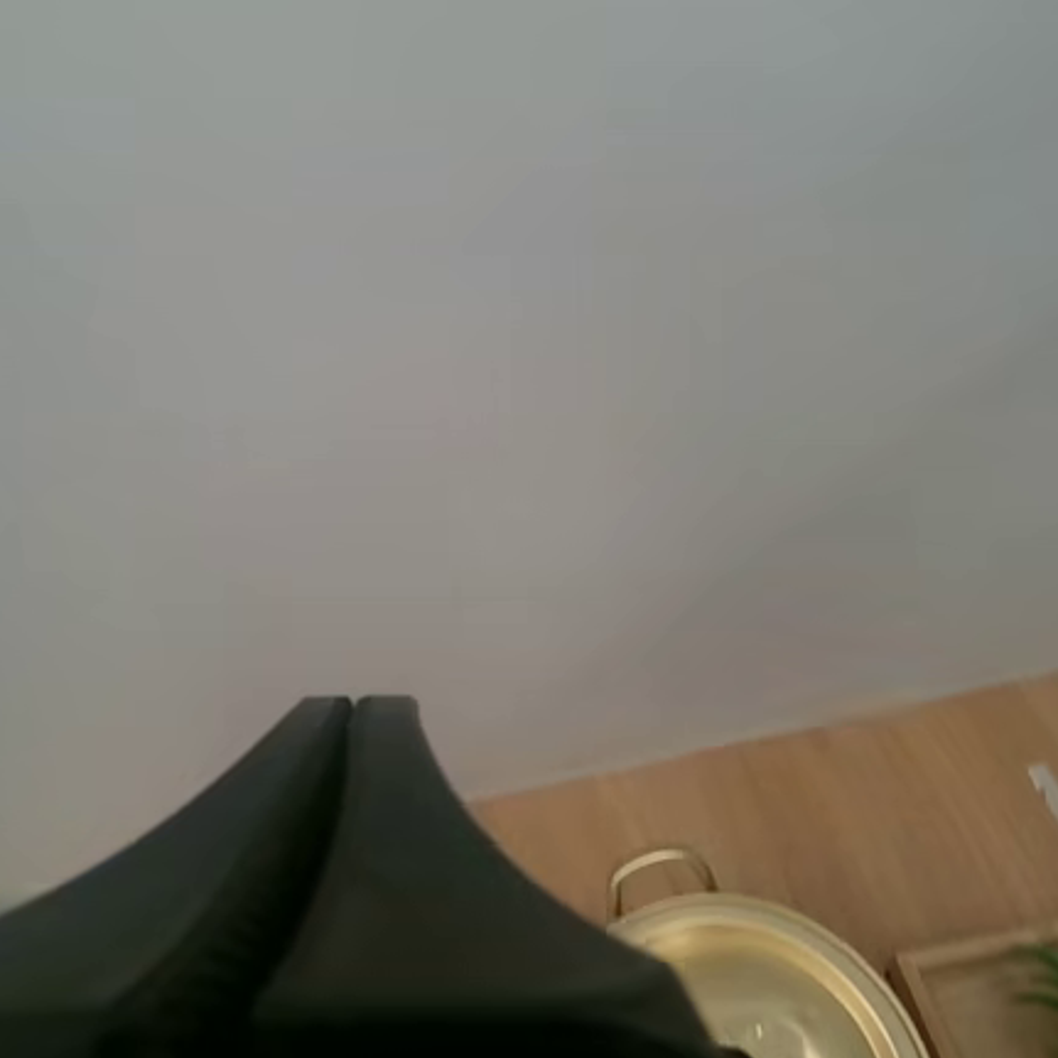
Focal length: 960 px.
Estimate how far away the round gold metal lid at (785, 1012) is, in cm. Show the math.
Real size ≈ 6.9 cm
Edges: (742, 1047), (857, 955)
Size in pixels = sqrt((857 - 742)^2 + (1047 - 955)^2) = 147 px
Depth = focal length * real size / size in pixels = 960 * 6.9 / 147 = 45.1 cm
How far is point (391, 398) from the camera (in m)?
0.368
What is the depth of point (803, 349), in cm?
38.1
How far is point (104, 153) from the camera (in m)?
0.284
